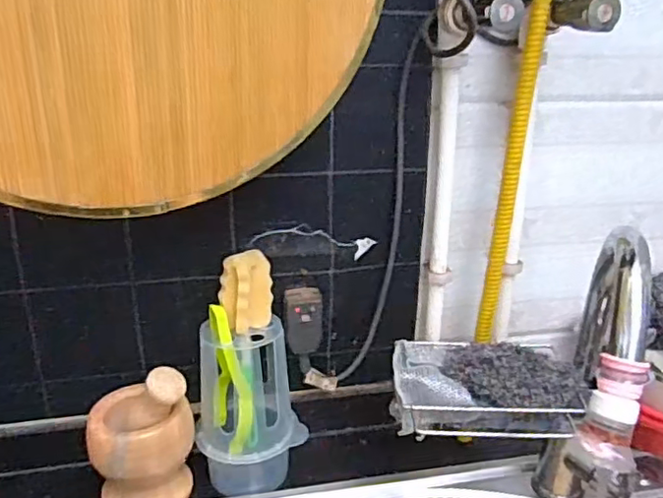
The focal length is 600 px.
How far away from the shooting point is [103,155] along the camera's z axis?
1.540ft

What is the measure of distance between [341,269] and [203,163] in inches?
9.48

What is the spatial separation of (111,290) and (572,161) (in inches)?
21.76

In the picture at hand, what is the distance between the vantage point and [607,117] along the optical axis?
70.6 centimetres

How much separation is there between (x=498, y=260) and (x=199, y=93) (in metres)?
0.368

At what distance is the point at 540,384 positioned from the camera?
582 mm

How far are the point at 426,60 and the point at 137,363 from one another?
46.6 centimetres

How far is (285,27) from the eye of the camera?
500 mm

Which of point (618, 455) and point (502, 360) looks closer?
point (618, 455)

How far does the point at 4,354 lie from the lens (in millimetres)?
657

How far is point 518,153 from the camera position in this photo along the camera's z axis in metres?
0.617

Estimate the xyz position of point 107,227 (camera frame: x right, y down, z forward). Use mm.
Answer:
(-240, -23, 646)

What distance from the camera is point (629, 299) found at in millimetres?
408

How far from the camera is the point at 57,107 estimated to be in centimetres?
44.7

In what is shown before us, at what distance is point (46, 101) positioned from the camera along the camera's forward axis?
17.43 inches

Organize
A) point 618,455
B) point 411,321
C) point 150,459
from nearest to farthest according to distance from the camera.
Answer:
1. point 618,455
2. point 150,459
3. point 411,321

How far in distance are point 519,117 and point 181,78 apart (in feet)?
1.100

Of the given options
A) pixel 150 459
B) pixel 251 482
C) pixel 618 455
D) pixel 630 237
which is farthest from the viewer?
pixel 251 482

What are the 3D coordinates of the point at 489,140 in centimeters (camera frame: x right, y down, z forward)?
(17.9, -12.3, 68.4)

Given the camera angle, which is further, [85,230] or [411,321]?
[411,321]

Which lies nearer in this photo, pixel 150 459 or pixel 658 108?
pixel 150 459

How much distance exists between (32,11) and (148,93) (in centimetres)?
9.4

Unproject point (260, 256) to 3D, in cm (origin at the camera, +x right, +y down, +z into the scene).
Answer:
(-7.6, 0.8, 64.4)
